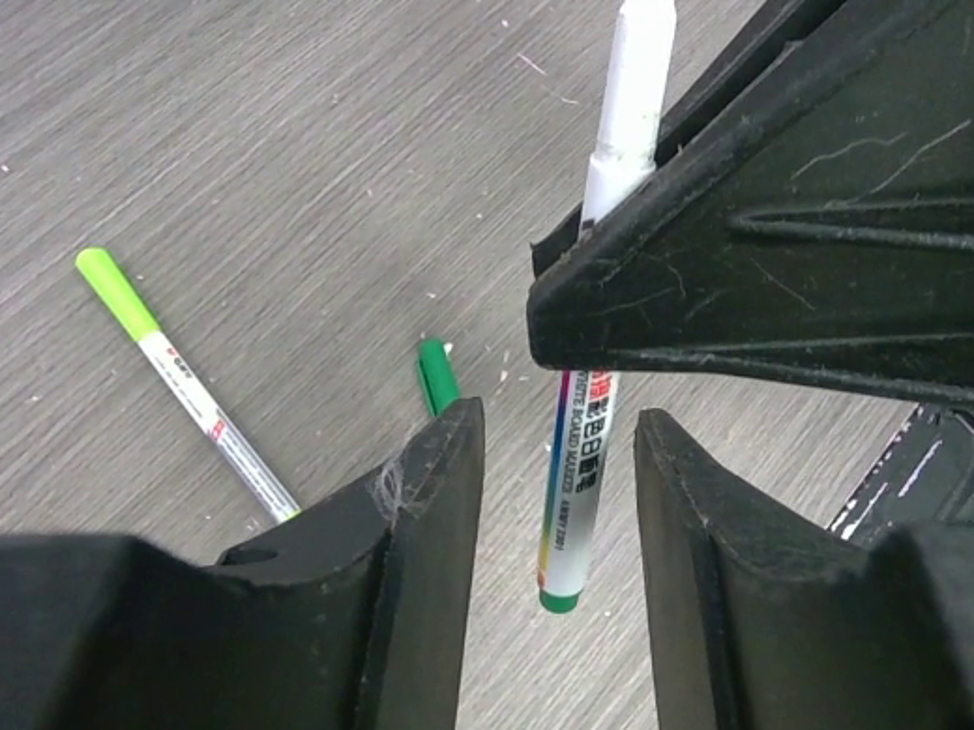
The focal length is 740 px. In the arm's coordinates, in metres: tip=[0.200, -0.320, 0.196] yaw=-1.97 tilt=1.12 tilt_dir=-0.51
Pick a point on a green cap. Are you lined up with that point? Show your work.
Green cap: at (435, 371)
Spot straight below the gripper: (552, 412)
Offset right in the picture ≈ -0.013 m
Offset up in the picture ≈ 0.036 m
Picture right, in the arm's axes = (cos(yaw), sin(yaw)) = (cos(-1.97), sin(-1.97)) = (-0.389, -0.921)
Picture up, in the arm's axes = (-sin(yaw), cos(yaw)) = (0.921, -0.389)
Move = offset right * picture right + offset up * picture up = -0.013 * (-0.389, -0.921) + 0.036 * (0.921, -0.389) = (0.038, -0.002) m
Target = tip + move = (0.200, -0.320) + (0.038, -0.002) = (0.238, -0.322) m
Length of the move = sqrt(0.038^2 + (-0.002)^2) = 0.038 m
Lined up (within 0.02 m)? 0.038 >= 0.02, so no
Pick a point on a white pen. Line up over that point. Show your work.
White pen: at (619, 167)
Spot straight below the gripper: (552, 412)
Offset right in the picture ≈ -0.004 m
Offset up in the picture ≈ 0.029 m
Picture right, in the arm's axes = (cos(yaw), sin(yaw)) = (cos(-1.97), sin(-1.97)) = (-0.389, -0.921)
Picture up, in the arm's axes = (-sin(yaw), cos(yaw)) = (0.921, -0.389)
Move = offset right * picture right + offset up * picture up = -0.004 * (-0.389, -0.921) + 0.029 * (0.921, -0.389) = (0.028, -0.008) m
Target = tip + move = (0.200, -0.320) + (0.028, -0.008) = (0.228, -0.328) m
Length of the move = sqrt(0.028^2 + (-0.008)^2) = 0.029 m
Lined up to begin with (within 0.02 m)? 0.029 >= 0.02, so no
